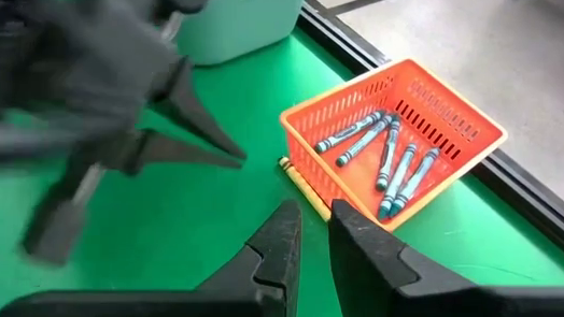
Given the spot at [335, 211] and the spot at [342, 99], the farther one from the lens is the spot at [342, 99].
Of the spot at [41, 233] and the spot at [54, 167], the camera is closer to the spot at [41, 233].
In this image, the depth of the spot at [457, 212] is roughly 0.292 m.
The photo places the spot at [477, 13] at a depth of 2.174 m.
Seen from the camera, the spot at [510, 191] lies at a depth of 0.299 m.
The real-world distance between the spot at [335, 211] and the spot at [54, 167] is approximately 0.263 m.
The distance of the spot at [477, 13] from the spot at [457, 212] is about 2.376 m.
